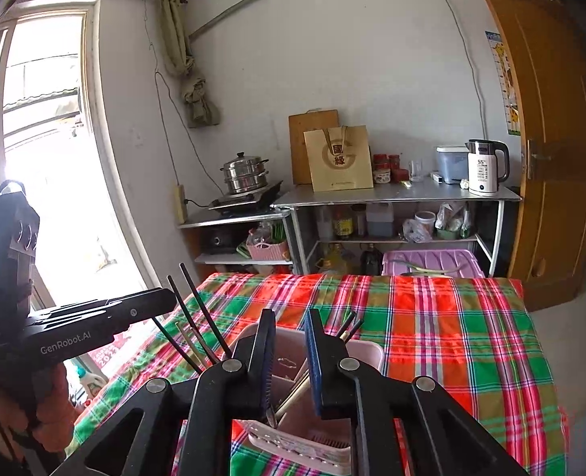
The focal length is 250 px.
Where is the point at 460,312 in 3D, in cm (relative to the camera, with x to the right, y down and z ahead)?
(30.7, 12.9, 36.3)

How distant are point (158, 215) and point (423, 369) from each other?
1.424m

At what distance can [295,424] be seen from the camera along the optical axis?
7.80 inches

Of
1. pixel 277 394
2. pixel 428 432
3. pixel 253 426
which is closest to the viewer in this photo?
pixel 428 432

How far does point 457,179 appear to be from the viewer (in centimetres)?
104.2

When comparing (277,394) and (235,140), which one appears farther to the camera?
(235,140)

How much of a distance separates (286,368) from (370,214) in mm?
1239

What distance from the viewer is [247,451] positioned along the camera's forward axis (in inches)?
8.64

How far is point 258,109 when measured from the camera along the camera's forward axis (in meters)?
1.460

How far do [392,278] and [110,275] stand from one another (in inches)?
138.75

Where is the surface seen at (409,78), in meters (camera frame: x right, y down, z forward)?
(0.666, -0.923, 1.088)

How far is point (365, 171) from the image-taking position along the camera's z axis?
1170mm

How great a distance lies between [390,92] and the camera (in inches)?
46.00

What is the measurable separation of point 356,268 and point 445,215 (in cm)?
66.6

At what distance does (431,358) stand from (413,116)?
133.6 centimetres

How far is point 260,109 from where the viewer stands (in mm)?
1454

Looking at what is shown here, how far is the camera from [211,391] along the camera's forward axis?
59mm

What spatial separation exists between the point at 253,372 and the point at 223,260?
1.442 m

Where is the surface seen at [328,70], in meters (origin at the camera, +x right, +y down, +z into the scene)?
(0.217, -1.008, 1.228)

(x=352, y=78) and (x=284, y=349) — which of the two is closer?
(x=284, y=349)

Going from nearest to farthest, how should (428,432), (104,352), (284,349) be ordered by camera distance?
(428,432)
(284,349)
(104,352)

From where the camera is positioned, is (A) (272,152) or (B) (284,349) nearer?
(B) (284,349)

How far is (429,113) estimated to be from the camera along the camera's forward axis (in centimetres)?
113.3
